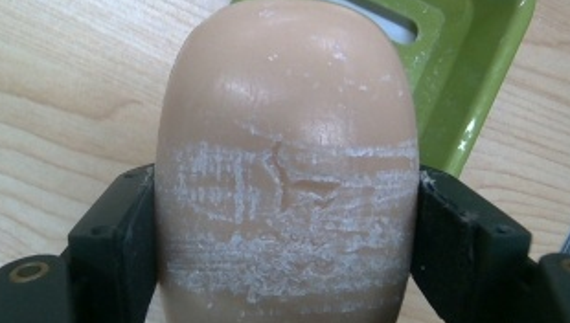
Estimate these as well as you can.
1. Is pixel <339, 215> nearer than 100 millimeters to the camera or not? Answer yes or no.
Yes.
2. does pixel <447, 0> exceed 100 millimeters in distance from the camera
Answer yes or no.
Yes.
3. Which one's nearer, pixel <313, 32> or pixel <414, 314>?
Pixel <313, 32>.
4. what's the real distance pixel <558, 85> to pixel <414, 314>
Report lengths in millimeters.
119 millimeters.
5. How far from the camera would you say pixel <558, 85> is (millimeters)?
182 millimeters.
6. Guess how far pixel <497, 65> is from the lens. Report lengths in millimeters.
142 millimeters.
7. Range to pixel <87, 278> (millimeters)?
64 millimeters.
